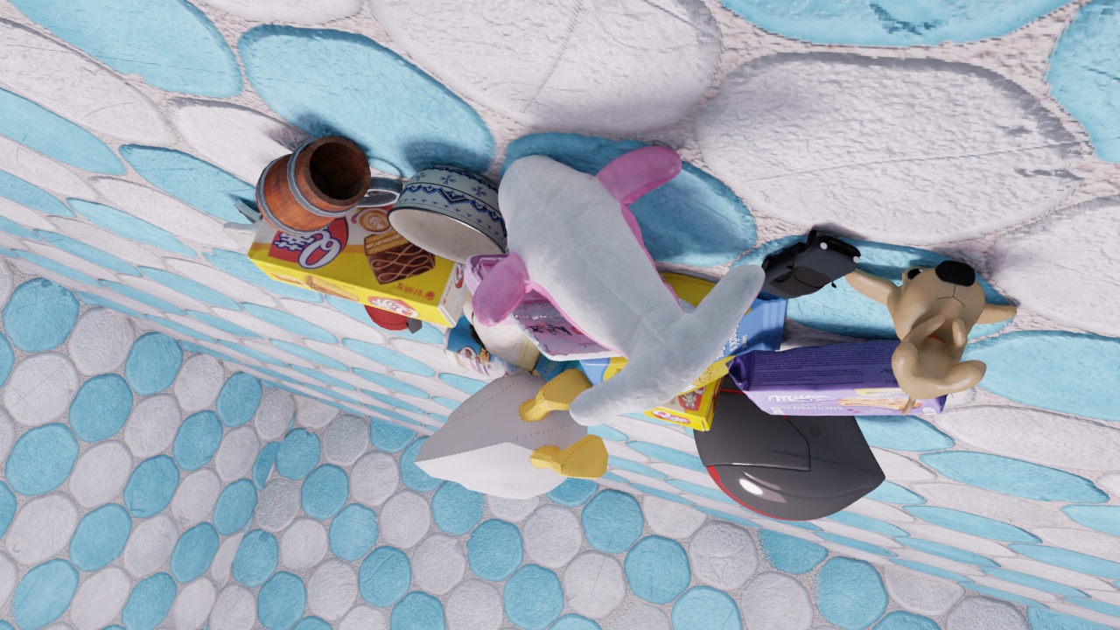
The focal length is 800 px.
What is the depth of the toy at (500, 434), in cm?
95.0
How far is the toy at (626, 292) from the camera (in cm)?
60.0
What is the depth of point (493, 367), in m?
1.101
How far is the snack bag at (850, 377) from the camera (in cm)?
81.6
